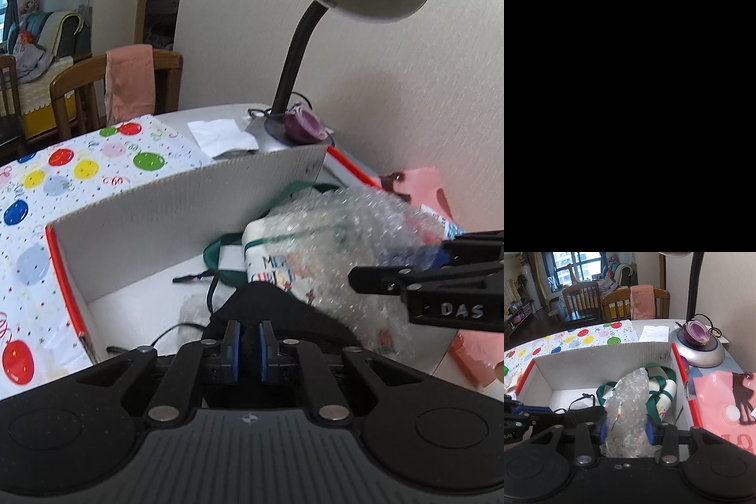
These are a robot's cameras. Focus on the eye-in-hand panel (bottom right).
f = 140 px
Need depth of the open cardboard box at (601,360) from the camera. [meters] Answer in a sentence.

Looking through the camera, the open cardboard box at (601,360) is about 0.260 meters away.

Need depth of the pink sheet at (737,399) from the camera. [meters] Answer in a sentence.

Looking through the camera, the pink sheet at (737,399) is about 0.244 meters away.

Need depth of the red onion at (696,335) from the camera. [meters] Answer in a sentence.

Looking through the camera, the red onion at (696,335) is about 0.313 meters away.

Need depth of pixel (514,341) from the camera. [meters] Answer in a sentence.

Looking through the camera, pixel (514,341) is about 2.346 meters away.

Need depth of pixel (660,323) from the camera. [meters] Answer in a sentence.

Looking through the camera, pixel (660,323) is about 0.488 meters away.

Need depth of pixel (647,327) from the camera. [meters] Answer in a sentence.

Looking through the camera, pixel (647,327) is about 0.472 meters away.

